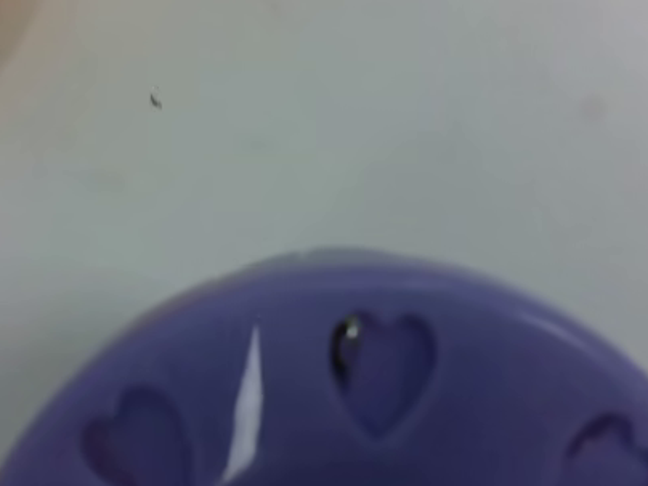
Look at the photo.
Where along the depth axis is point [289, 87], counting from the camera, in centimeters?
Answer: 24.7
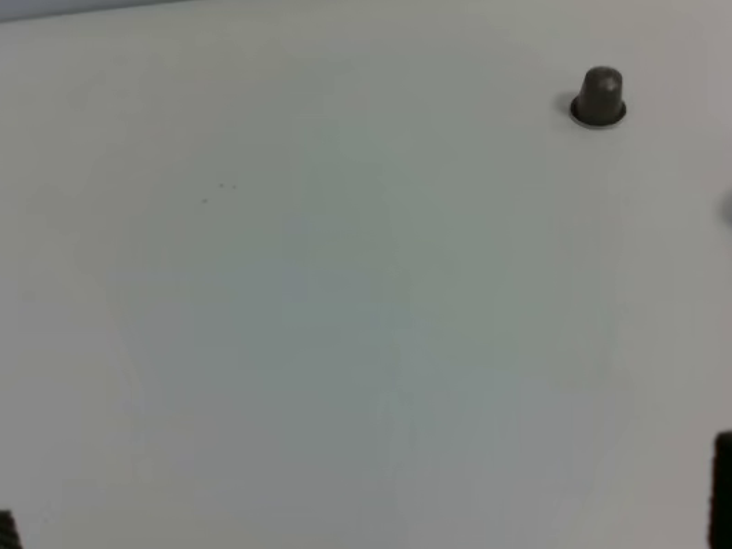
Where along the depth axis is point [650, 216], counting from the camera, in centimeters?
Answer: 50.5
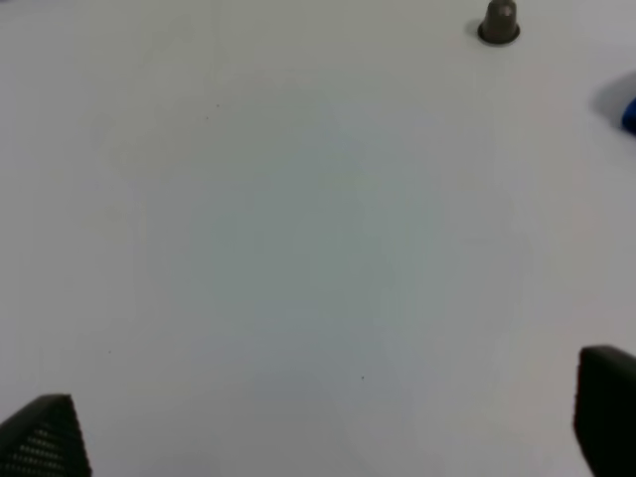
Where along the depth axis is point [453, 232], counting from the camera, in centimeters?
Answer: 43.2
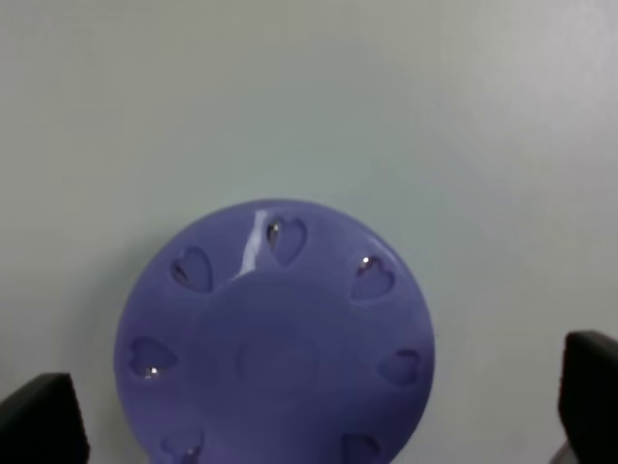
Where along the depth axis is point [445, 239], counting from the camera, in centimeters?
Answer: 19.0
